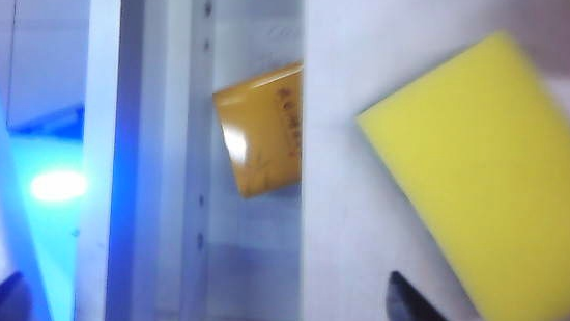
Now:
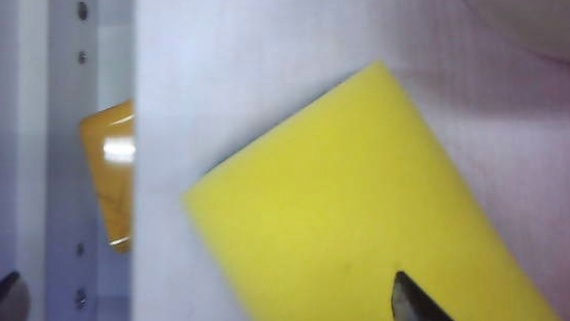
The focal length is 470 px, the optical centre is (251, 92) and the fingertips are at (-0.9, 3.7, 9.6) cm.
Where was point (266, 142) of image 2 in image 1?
[421, 82]
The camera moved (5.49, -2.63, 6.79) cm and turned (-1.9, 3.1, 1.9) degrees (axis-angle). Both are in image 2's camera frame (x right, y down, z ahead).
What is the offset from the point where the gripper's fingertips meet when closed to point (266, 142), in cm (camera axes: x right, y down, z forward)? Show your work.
Same point in image 1: (421, 82)
Lens distortion: small
Without the rotation = (421, 82) rotated by (1.9, -3.1, -1.9) degrees = (392, 62)
Disparity in x = 392 - 266 = 126 px
Pixels from centre = 392 - 251 = 141 px
Depth = (focal length * move right - pixels from centre * move ahead) / disparity = (470 * 5.49 - 141 * 6.79) / 126 = (2580.3 - 957.39) / 126 = 1622.91 / 126 = 12.9 cm
Right of the camera = (x - centre x) * depth / focal length = (266 - 251) * 12.9 / 470 = 0.4 cm
Down from the camera = (y - centre y) * depth / focal length = (142 - 92) * 12.9 / 470 = 1.4 cm
Offset = (right, down, depth) - fingertips = (0.4, 1.4, 12.9) - (-0.9, 3.7, 9.6) = (1.3, -2.3, 3.3) cm
Between the fingers? no
